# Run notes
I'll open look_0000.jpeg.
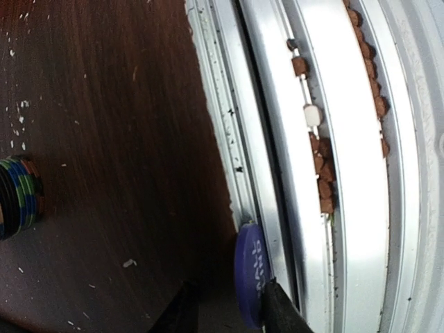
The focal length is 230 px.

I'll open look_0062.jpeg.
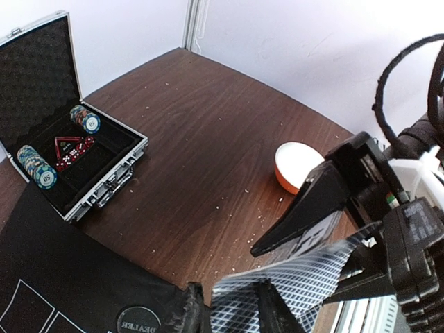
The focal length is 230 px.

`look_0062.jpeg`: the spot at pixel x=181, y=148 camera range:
45 cm
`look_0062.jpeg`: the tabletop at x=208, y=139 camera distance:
49 cm
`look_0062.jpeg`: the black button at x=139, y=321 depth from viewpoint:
25 cm
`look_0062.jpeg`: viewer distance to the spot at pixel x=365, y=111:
62 cm
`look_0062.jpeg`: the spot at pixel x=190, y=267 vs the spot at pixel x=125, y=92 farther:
the spot at pixel x=125, y=92
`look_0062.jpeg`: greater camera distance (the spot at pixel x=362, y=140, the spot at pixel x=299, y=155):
the spot at pixel x=299, y=155
